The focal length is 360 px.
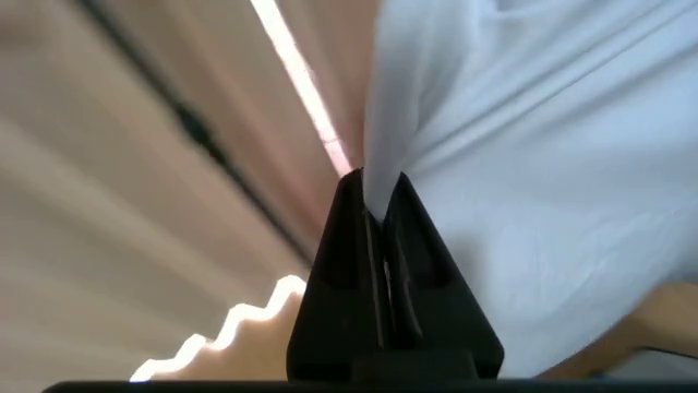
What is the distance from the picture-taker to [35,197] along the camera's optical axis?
1.945 ft

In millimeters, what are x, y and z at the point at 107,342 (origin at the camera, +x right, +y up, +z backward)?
(-638, -398, -941)

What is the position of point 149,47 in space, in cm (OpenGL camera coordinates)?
(-29.1, 21.8, -52.6)

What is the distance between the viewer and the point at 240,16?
0.533 m

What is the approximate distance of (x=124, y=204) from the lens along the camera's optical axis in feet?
2.216

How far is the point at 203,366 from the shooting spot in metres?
1.128

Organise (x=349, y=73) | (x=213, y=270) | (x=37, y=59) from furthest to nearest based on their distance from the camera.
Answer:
(x=213, y=270) > (x=349, y=73) > (x=37, y=59)

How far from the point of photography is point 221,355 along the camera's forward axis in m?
1.131

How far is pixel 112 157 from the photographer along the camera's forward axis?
60.7 cm

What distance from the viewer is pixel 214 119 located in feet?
2.139

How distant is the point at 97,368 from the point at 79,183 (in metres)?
0.706

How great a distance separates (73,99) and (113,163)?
12.4 cm

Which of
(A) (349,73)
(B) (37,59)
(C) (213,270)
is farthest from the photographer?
(C) (213,270)

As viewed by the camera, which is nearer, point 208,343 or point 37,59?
point 37,59

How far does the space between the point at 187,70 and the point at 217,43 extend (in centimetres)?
6.8

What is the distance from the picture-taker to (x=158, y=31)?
0.520 meters

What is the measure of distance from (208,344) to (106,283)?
0.485 metres

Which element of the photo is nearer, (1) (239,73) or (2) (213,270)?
(1) (239,73)

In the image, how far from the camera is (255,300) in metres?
1.115

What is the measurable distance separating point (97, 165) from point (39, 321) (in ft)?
1.504

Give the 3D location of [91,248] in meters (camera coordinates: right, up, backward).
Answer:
(-0.515, -0.110, -0.713)

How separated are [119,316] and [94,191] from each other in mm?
423

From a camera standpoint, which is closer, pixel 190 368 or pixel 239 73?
pixel 239 73
